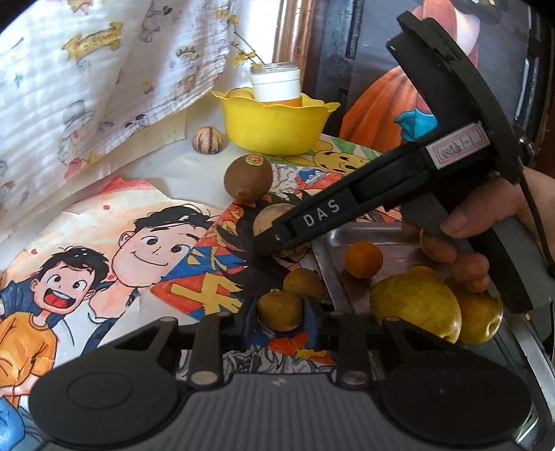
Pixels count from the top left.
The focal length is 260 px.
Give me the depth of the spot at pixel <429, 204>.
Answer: 13.4 centimeters
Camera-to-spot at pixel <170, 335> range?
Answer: 8.2 centimeters
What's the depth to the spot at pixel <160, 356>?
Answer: 6.8 centimeters
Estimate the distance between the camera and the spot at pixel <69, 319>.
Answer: 13.3 centimeters
